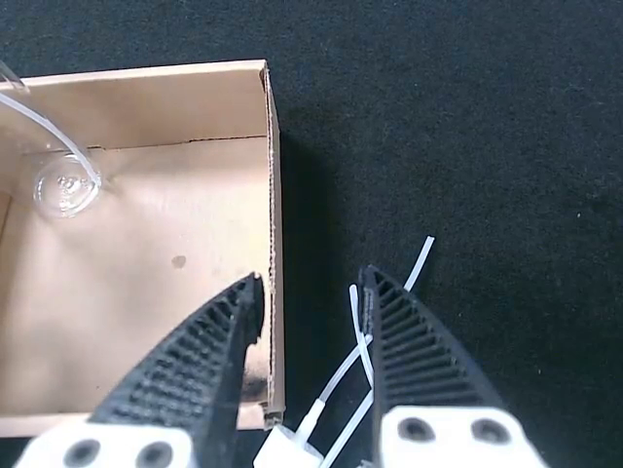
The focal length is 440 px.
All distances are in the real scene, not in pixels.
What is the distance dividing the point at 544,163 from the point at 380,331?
0.527 feet

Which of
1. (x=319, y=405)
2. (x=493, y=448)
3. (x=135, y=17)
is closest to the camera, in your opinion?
(x=493, y=448)

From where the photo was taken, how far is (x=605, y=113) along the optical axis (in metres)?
0.229

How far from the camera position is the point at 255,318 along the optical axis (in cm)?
11.9

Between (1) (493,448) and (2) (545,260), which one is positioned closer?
(1) (493,448)

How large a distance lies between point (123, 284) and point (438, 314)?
0.148m

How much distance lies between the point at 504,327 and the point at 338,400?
0.079m

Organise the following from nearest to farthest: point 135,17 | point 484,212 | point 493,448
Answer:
1. point 493,448
2. point 484,212
3. point 135,17

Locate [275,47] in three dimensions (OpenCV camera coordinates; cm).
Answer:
(-1.8, -10.8, 26.5)

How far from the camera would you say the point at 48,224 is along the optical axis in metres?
0.230

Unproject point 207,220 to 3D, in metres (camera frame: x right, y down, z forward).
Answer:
(-0.049, -0.003, 0.223)

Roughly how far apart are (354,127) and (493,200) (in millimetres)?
80

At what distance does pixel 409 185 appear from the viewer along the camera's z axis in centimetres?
22.3

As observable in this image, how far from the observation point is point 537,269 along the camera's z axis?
201 millimetres

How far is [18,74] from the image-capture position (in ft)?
0.897

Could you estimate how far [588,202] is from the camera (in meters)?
0.211

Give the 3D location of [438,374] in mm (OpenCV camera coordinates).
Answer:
(29, 32, 95)

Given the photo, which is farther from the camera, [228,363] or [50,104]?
[50,104]

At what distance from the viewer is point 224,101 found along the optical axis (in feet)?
0.704

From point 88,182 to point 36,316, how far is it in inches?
2.84

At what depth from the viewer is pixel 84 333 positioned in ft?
0.674

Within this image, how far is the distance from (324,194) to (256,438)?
0.115 meters

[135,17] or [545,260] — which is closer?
[545,260]
